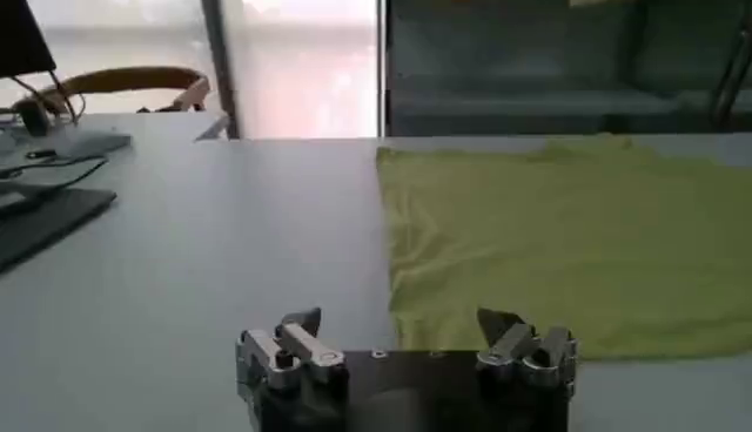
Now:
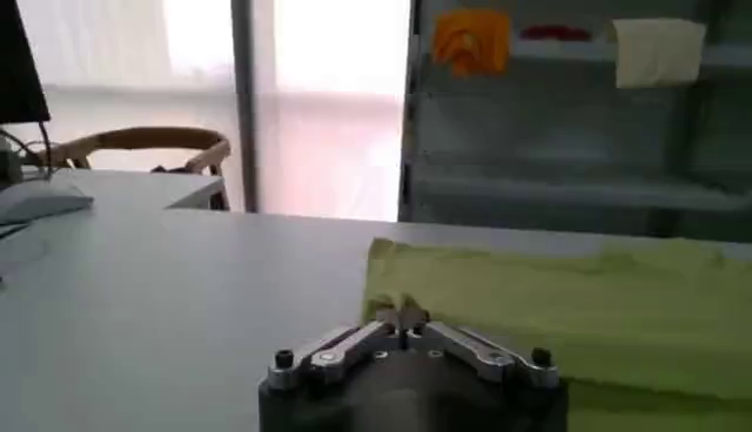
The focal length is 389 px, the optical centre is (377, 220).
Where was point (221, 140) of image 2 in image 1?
[200, 77]
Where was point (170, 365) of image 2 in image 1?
[265, 230]
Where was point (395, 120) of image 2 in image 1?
[370, 45]
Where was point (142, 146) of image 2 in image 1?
[123, 88]
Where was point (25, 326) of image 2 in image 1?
[153, 219]
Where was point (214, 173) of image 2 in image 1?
[199, 110]
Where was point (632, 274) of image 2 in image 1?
[566, 159]
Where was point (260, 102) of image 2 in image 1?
[233, 36]
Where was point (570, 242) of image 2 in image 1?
[524, 142]
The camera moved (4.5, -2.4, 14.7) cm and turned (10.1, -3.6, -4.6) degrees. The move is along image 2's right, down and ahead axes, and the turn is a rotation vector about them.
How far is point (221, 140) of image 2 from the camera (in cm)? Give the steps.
Same point in image 1: (200, 77)
Lens distortion: small
Corrected for the turn = (200, 77) rotated by (-10.1, 3.6, 4.6) degrees = (245, 142)
Disparity in x = 245 - 221 = 24 px
Pixels from centre = 245 - 377 = -132 px
Depth = (focal length * move right - pixels from centre * move ahead) / disparity = (389 * 4.5 - (-132) * 14.7) / 24 = (1750.5 - (-1940.4)) / 24 = 3690.9 / 24 = 153.8 cm
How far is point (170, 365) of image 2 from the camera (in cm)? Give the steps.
Same point in image 1: (265, 230)
Lens distortion: small
Corrected for the turn = (265, 230) rotated by (-10.1, 3.6, 4.6) degrees = (286, 291)
Disparity in x = 286 - 170 = 116 px
Pixels from centre = 286 - 377 = -91 px
Depth = (focal length * move right - pixels from centre * move ahead) / disparity = (389 * 4.5 - (-91) * 14.7) / 116 = (1750.5 - (-1337.7)) / 116 = 3088.2 / 116 = 26.6 cm
